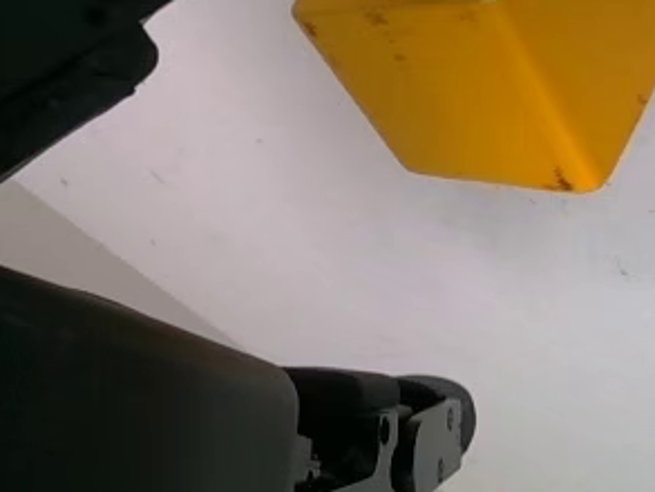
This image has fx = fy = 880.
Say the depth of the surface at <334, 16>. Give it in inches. I'd estimate 6.2 inches.
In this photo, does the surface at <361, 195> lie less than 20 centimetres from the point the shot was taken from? No
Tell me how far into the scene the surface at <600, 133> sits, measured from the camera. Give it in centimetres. Roughly 15.9 centimetres.
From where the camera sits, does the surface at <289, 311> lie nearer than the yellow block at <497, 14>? No
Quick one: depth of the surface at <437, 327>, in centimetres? It's about 41.9 centimetres away.
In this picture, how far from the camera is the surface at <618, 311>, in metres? The depth is 0.304 metres.
